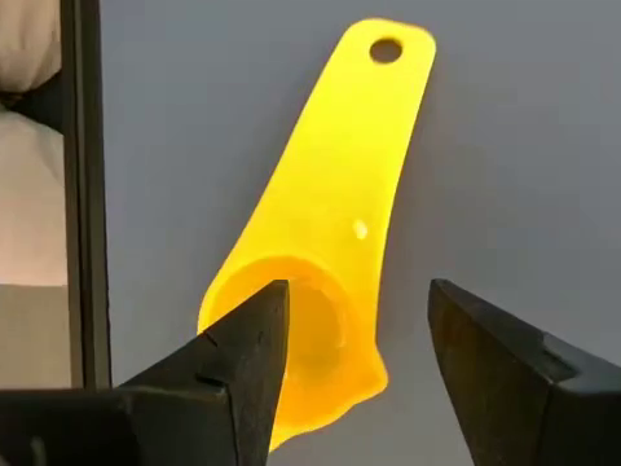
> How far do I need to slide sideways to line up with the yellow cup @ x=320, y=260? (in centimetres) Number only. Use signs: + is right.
-1.3
